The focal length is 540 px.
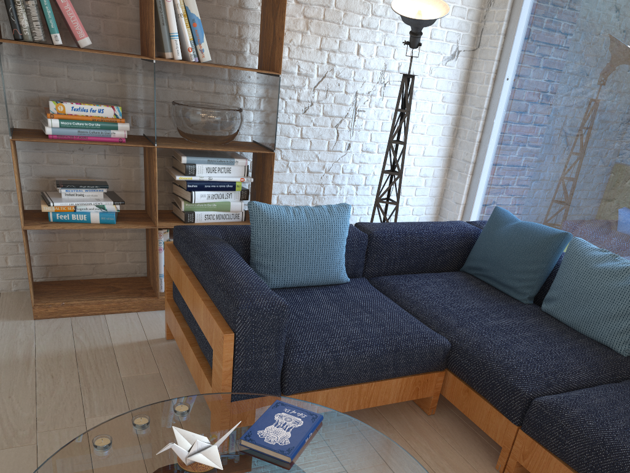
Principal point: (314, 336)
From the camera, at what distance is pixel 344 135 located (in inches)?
142

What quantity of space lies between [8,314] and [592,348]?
294 cm

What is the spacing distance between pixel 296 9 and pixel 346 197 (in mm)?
1197

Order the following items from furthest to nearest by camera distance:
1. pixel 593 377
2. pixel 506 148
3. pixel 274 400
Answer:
pixel 506 148, pixel 593 377, pixel 274 400

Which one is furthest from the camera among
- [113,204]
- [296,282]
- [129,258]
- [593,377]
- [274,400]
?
[129,258]

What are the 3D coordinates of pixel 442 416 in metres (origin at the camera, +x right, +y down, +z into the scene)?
(0.60, 0.37, 2.51)

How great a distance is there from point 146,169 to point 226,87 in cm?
69

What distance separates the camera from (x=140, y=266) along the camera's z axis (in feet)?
11.2

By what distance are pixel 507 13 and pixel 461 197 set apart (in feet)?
3.87

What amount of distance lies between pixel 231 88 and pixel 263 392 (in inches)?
81.6

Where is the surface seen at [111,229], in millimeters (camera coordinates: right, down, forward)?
(-1233, -649, 3251)

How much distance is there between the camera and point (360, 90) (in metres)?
3.52

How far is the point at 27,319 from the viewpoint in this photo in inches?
114

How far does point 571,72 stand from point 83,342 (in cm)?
317

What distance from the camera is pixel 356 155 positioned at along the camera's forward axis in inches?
146

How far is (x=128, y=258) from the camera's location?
337cm

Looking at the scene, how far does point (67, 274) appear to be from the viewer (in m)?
3.26

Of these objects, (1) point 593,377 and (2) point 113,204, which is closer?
(1) point 593,377

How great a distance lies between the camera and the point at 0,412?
2167mm

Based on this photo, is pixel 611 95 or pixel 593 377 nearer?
pixel 593 377

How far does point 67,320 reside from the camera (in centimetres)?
293

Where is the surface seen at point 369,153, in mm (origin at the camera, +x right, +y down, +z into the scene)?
(381, -1282, 3751)

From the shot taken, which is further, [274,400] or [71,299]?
[71,299]
